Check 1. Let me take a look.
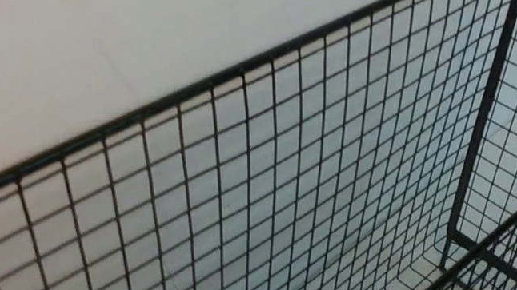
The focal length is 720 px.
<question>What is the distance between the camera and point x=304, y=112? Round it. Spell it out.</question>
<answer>thirty-eight centimetres</answer>
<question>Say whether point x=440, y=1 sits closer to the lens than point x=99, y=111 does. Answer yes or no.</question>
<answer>no</answer>
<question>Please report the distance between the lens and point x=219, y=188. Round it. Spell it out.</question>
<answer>thirty-five centimetres</answer>
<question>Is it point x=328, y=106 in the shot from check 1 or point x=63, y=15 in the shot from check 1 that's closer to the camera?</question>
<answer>point x=63, y=15 in the shot from check 1</answer>
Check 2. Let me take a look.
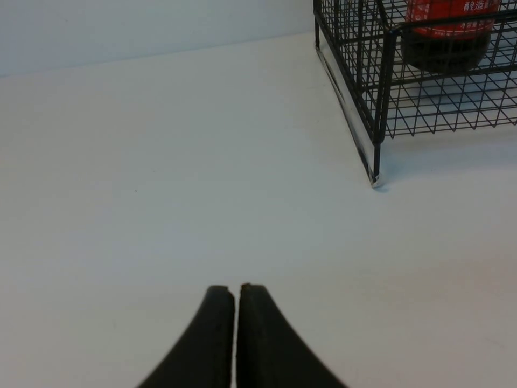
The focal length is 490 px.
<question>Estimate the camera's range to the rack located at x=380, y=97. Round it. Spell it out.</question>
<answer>thirty-six centimetres</answer>
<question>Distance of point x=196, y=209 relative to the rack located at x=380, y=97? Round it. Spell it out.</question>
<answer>seventeen centimetres</answer>
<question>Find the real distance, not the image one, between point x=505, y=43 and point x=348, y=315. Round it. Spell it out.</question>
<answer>thirty-nine centimetres</answer>
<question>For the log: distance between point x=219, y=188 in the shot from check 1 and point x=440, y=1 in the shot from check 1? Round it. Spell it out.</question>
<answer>eighteen centimetres</answer>
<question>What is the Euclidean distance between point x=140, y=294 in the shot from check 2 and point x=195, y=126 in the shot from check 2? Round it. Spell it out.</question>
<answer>twenty-one centimetres</answer>
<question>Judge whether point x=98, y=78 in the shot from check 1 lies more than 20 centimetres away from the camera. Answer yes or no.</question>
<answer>yes</answer>
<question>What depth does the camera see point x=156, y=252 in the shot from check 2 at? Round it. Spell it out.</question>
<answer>thirty-seven centimetres</answer>
